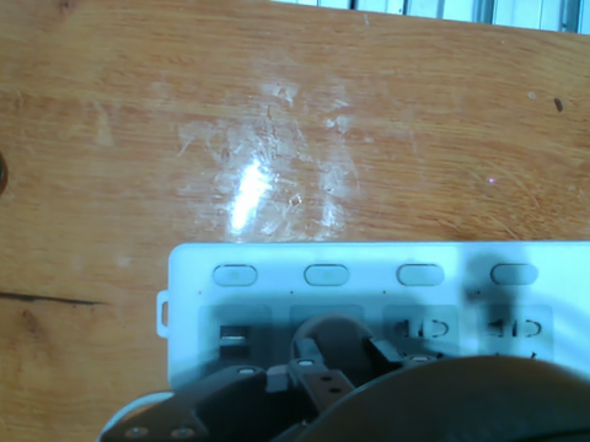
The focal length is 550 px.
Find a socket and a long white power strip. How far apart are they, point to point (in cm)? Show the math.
Socket: at (516, 325), depth ≈ 25.2 cm
Long white power strip: at (527, 300), depth ≈ 25.3 cm
Offset across the image ≈ 1.3 cm
Depth offset = 25.3 - 25.2 = 0.1 cm
Total distance = √(offset across the image² + depth offset²) = √(1.3² + 0.1²) = 1.3 cm
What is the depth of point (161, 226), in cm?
28.7
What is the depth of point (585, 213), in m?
0.287
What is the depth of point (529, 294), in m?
0.253
